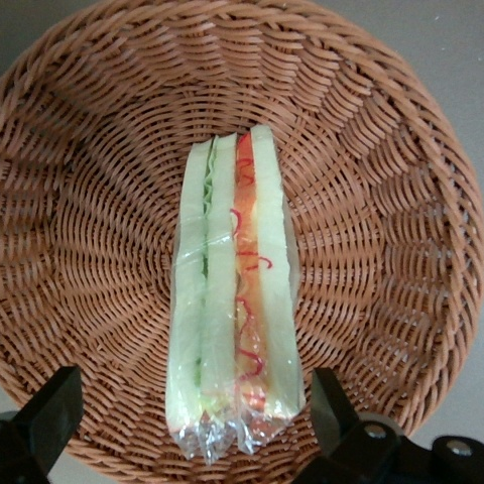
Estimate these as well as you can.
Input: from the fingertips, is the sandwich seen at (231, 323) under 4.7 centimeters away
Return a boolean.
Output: True
